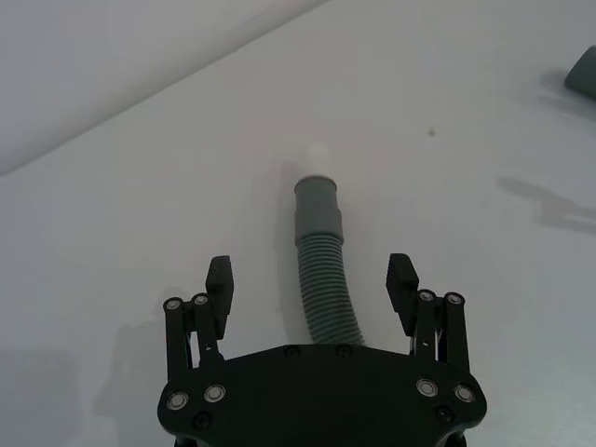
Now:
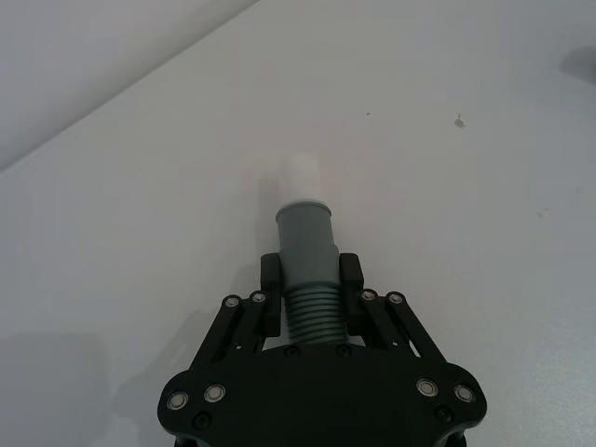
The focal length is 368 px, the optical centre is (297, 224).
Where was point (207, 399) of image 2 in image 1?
on the gripper
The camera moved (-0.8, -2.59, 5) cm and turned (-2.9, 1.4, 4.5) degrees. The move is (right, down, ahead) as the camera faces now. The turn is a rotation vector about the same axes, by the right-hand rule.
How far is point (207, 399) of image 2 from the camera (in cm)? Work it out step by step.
Match in image 1: it moves with the camera, so can't triangulate
Depth ≈ 10.0 cm
